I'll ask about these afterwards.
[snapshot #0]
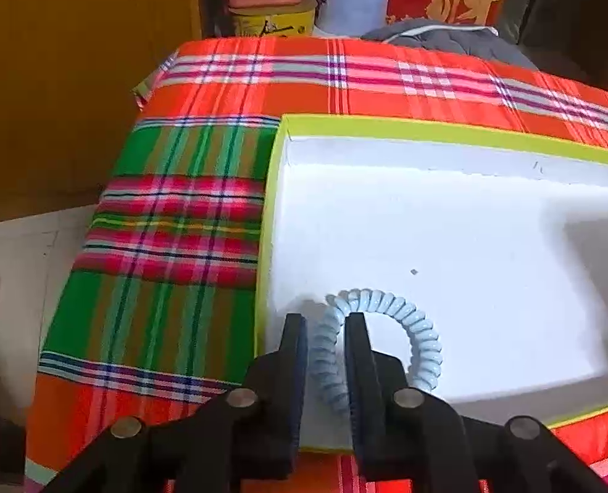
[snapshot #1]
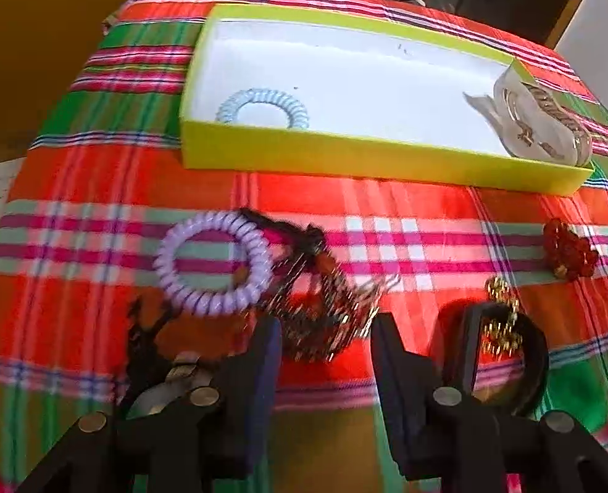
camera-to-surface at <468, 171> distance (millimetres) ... 208
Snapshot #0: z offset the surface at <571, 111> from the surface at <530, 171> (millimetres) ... 62
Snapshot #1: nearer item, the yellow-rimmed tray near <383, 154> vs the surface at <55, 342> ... surface at <55, 342>
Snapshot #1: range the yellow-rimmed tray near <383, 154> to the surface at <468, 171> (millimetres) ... 58
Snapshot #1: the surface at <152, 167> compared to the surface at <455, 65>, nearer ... surface at <152, 167>
